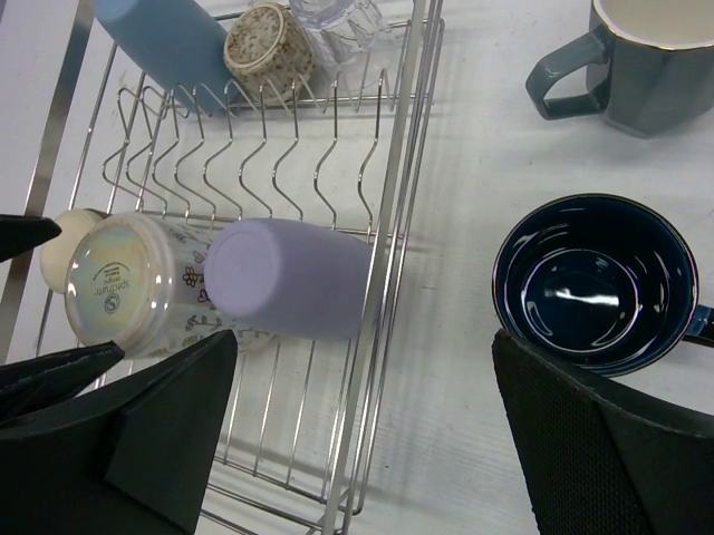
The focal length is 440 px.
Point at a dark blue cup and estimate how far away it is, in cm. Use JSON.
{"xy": [597, 284], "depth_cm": 27.5}
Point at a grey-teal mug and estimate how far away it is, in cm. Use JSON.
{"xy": [642, 56], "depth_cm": 19.8}
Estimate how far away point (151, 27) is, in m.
0.317
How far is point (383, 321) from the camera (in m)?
0.330
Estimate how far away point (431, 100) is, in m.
0.347
